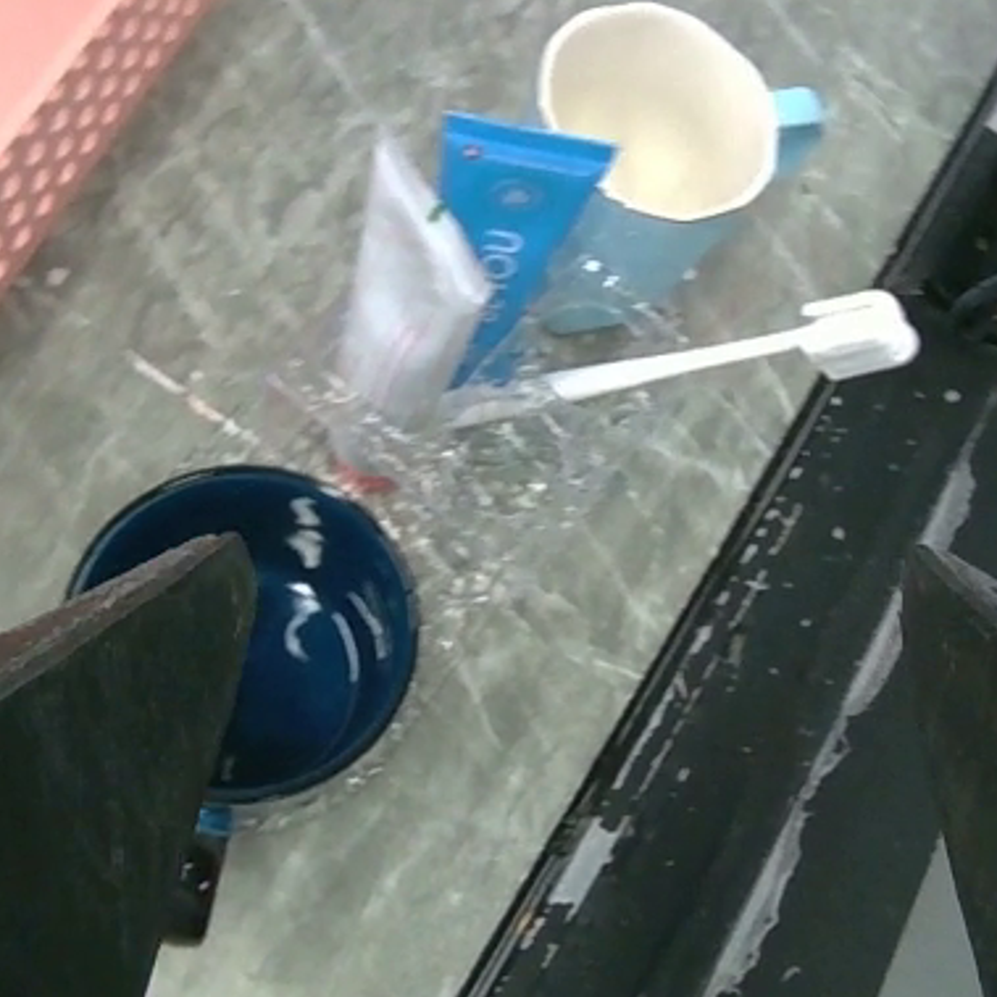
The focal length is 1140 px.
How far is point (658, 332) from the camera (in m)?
0.47
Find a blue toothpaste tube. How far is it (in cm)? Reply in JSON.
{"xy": [524, 172], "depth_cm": 30.3}
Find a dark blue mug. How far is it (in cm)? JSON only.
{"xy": [330, 664], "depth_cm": 36.0}
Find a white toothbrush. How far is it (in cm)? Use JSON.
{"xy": [856, 338], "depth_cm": 31.6}
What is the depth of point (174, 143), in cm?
43.7
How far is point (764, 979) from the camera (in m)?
0.38
